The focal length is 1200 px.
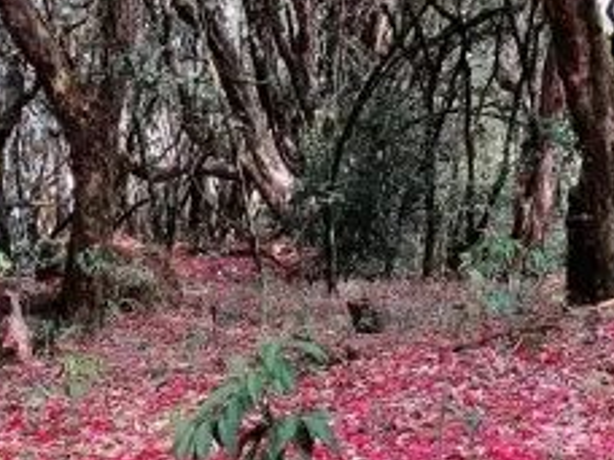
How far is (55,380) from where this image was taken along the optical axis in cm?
828

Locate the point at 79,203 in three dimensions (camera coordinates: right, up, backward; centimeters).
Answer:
(-200, 24, -1046)

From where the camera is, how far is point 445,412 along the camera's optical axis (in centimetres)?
595

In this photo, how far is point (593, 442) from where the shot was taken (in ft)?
17.3

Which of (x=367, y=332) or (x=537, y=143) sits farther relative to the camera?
(x=537, y=143)

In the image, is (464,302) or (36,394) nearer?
(36,394)

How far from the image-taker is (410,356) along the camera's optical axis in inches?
306

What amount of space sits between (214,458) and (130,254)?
700cm

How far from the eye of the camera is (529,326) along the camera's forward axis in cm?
787

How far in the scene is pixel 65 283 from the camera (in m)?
10.7

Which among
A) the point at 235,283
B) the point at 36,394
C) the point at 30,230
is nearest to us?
the point at 36,394

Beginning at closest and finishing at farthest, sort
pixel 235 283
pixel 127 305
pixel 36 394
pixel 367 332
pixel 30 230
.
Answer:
pixel 36 394 < pixel 367 332 < pixel 127 305 < pixel 235 283 < pixel 30 230

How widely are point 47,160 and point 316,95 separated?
29.4ft

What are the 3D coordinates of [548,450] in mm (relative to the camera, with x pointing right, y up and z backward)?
(965, -902, -5064)

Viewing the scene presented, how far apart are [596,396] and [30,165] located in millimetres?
18309

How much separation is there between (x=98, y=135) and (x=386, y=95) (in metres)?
4.41

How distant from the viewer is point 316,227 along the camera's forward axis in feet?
46.7

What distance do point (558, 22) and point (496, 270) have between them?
163 inches

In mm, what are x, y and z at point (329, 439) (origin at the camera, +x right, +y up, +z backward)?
(60, -589, -3396)

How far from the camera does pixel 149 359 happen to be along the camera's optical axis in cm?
900

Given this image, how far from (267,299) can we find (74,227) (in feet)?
6.58

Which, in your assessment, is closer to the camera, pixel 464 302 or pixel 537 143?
pixel 464 302

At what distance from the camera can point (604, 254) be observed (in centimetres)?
889
